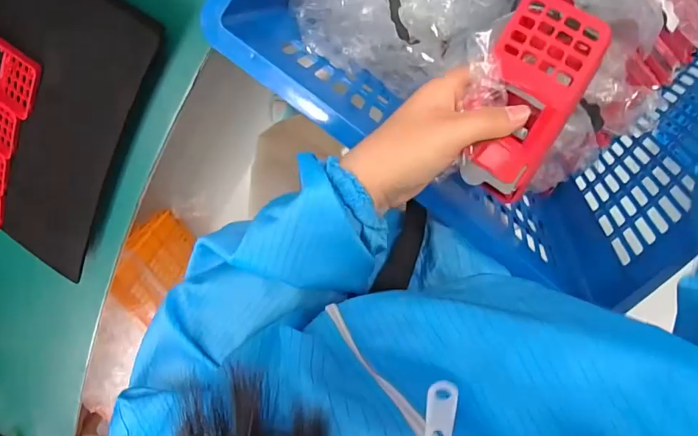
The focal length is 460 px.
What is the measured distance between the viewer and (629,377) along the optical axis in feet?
0.497

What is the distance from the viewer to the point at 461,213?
404 mm

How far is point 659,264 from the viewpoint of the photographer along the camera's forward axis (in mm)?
356

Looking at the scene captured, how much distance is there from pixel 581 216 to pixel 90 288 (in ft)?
2.212

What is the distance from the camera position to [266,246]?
27.2 cm

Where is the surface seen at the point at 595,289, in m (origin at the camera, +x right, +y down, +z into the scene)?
(0.259, 0.073, 0.425)

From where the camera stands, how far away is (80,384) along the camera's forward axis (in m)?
0.727

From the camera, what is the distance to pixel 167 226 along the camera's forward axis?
4.347 ft

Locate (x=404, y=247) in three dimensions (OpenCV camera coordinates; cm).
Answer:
(4.6, 2.4, 37.7)

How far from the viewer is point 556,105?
0.810 ft

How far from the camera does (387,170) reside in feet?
0.895

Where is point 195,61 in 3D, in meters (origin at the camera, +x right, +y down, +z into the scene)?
(-0.148, -0.148, 0.396)

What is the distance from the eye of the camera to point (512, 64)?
0.840 ft
